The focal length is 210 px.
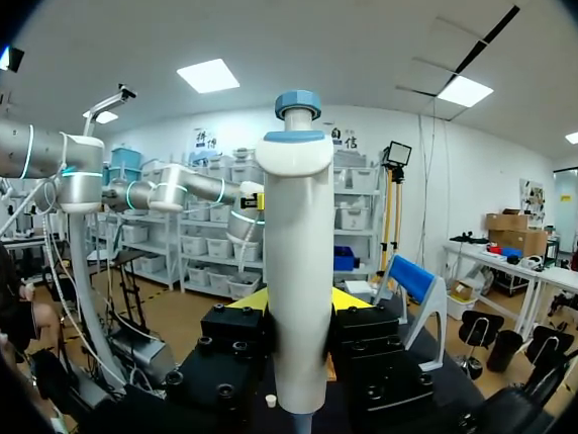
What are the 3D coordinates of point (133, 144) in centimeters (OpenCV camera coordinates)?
(-301.6, -136.0, 313.2)

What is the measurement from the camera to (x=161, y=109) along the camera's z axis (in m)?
2.638

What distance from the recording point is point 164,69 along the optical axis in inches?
65.23

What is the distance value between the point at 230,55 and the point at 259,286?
8.254 feet

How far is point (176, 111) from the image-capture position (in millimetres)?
2790

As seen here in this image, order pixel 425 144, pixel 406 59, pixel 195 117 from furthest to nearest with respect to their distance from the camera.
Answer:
pixel 195 117
pixel 425 144
pixel 406 59

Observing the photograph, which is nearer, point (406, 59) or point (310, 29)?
point (310, 29)

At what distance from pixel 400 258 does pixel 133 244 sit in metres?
3.362

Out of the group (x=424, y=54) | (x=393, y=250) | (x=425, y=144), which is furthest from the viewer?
(x=425, y=144)

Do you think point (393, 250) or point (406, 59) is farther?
point (393, 250)

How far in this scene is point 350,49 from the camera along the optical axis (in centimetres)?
145.3

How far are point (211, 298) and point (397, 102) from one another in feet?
11.477

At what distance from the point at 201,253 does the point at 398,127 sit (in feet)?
10.185

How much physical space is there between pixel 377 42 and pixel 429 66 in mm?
641

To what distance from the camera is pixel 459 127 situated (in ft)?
7.749

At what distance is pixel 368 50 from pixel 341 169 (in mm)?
1281

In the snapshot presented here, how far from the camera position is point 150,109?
8.405ft

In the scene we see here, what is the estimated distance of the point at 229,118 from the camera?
2.844 m

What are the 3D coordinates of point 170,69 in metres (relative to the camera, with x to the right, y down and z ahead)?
(-1.367, -1.627, 1.686)

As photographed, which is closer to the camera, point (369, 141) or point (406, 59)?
point (406, 59)

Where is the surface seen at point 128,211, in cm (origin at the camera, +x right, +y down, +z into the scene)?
(-243.8, -5.7, 256.9)

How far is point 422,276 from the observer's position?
0.420 metres

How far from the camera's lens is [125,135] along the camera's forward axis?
3.177m
